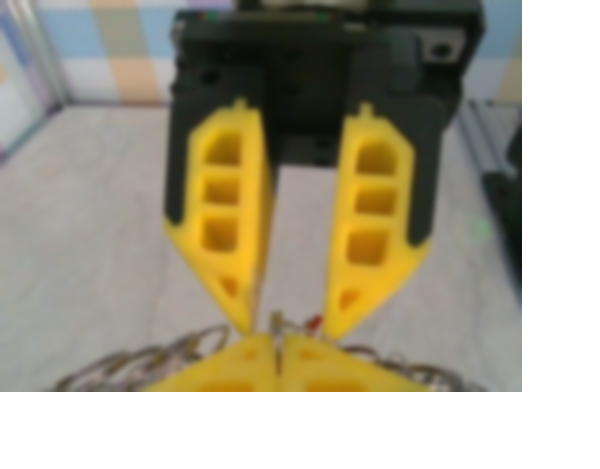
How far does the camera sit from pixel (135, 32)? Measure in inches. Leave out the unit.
28
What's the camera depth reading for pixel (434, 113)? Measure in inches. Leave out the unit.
4
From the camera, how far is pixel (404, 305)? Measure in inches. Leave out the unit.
15
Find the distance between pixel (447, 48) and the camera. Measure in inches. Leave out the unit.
5
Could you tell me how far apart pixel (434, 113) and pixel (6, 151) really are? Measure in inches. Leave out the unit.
30
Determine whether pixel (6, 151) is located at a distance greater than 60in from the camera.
no
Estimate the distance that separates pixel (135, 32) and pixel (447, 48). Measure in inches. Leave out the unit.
28
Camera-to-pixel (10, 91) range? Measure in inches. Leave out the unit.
28
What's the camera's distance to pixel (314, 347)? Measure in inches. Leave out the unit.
3
